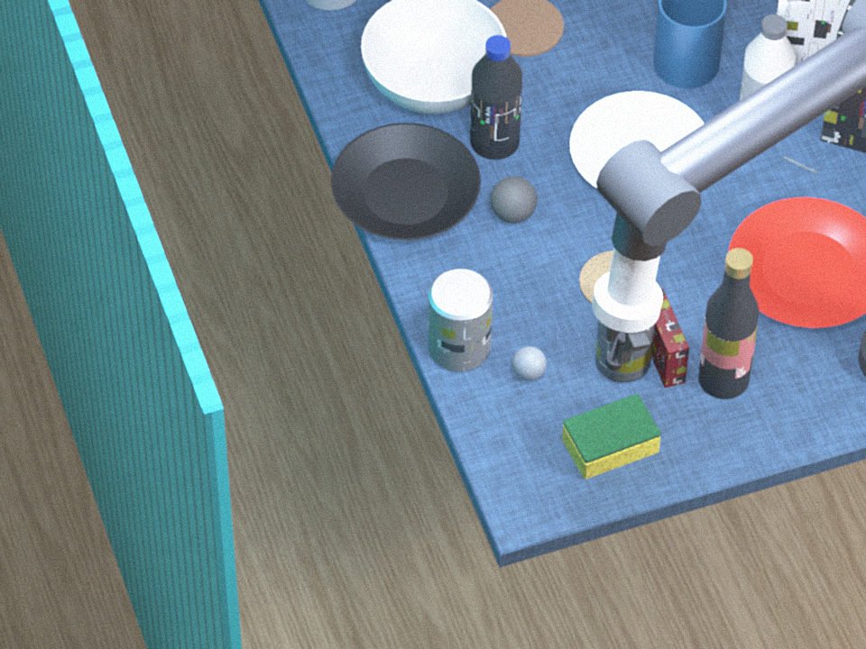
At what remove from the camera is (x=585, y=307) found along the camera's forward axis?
4.030 m

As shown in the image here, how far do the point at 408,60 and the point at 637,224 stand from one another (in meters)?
0.958

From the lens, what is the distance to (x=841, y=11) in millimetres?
4096

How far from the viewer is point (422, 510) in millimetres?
4755

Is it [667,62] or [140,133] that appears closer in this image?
[667,62]

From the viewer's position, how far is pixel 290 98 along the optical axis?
519.6cm

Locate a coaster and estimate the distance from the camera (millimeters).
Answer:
[529, 25], 4285 millimeters

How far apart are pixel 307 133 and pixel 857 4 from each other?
6.069 ft

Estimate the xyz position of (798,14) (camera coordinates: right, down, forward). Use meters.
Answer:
(0.443, -0.375, 4.112)

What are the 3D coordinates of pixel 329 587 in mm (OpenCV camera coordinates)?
(-142, 362, 4680)

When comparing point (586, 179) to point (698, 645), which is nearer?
point (586, 179)

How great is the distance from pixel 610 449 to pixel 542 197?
0.402m

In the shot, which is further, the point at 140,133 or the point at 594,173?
the point at 140,133

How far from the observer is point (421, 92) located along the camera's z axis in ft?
13.843

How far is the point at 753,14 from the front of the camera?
4303 millimetres

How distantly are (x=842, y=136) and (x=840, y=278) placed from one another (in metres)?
0.208

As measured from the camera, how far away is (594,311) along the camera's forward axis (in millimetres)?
3487

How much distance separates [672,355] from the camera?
391.0cm

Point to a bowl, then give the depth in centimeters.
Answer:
(428, 51), 425.6 centimeters
